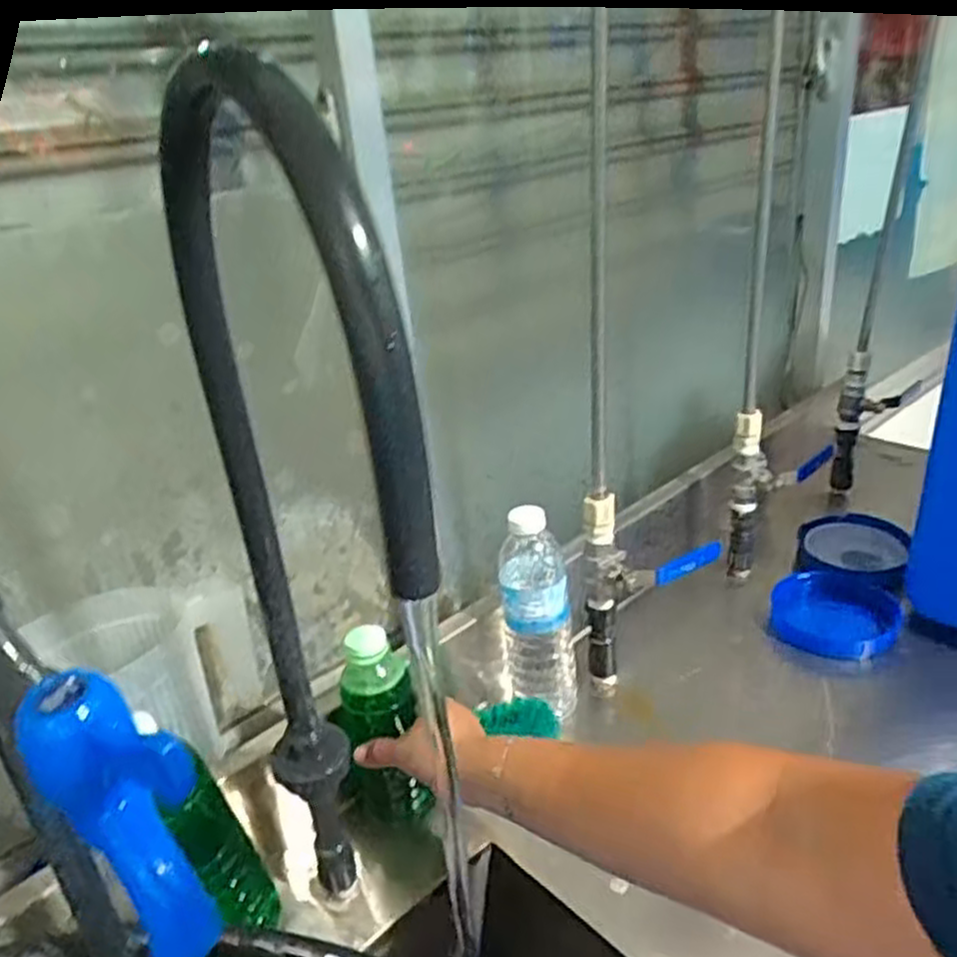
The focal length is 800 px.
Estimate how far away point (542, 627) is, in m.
0.70
